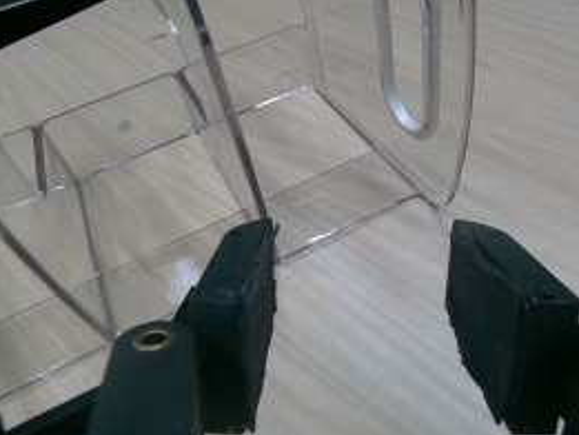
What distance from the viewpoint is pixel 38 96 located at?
0.365m

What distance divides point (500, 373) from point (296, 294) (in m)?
0.142

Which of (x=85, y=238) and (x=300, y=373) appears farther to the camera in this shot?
(x=85, y=238)

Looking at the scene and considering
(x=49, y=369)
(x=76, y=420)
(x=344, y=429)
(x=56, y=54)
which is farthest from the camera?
(x=56, y=54)

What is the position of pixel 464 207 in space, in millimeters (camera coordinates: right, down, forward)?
(85, -5, 228)

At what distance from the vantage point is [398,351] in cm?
18.6

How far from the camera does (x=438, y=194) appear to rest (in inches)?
9.29

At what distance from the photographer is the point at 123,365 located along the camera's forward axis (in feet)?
0.211

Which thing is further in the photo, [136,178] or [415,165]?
[136,178]

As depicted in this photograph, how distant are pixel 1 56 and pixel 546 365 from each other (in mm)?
474

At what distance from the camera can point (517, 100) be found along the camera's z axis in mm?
274

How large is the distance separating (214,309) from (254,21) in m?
0.361

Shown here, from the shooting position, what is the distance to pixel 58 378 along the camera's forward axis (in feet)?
0.671

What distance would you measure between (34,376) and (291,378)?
110 millimetres

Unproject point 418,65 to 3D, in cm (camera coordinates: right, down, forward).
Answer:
(8.4, -9.9, 31.1)

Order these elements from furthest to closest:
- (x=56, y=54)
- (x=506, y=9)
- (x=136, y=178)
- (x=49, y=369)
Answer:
(x=56, y=54) → (x=506, y=9) → (x=136, y=178) → (x=49, y=369)

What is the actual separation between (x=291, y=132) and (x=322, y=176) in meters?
0.044

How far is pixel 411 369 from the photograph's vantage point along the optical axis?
18.0 centimetres

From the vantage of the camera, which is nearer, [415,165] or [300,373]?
[300,373]

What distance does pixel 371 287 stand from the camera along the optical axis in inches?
8.17

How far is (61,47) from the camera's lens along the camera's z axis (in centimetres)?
41.2

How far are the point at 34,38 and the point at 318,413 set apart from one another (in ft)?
1.350

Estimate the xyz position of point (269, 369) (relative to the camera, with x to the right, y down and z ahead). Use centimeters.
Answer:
(-0.8, 6.0, 19.1)
